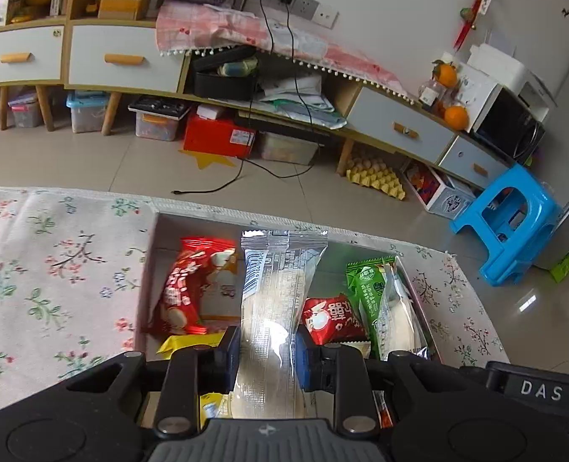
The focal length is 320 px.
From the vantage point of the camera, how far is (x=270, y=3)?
878 millimetres

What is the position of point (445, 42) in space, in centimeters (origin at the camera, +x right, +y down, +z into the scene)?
(69.7, -82.5, 104.1)

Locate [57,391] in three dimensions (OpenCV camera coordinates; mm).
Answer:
(-57, 39, 55)

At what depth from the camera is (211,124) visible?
0.93 m

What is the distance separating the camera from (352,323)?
0.24m

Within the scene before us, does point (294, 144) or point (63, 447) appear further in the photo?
point (294, 144)

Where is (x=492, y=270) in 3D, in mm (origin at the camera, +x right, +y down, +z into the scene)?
(876, 143, 1098)

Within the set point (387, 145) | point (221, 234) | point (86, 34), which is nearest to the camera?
point (221, 234)

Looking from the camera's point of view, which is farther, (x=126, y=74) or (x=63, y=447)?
(x=126, y=74)

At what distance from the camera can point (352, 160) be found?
125.6cm

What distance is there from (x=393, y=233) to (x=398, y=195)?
0.875 ft

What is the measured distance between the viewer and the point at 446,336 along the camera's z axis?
32.7 centimetres

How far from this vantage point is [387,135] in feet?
3.47

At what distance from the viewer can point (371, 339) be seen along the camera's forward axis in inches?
10.02

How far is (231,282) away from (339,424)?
19.6cm

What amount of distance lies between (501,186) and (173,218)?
1.35 m

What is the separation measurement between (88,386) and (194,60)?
0.91 meters

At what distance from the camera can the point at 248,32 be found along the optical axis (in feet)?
2.52

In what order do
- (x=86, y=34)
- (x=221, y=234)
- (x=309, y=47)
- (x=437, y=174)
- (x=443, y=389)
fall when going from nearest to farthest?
(x=443, y=389) → (x=221, y=234) → (x=86, y=34) → (x=309, y=47) → (x=437, y=174)

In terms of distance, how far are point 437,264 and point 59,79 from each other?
1.08 metres

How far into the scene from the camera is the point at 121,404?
6.0 cm

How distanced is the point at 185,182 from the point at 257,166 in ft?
0.88
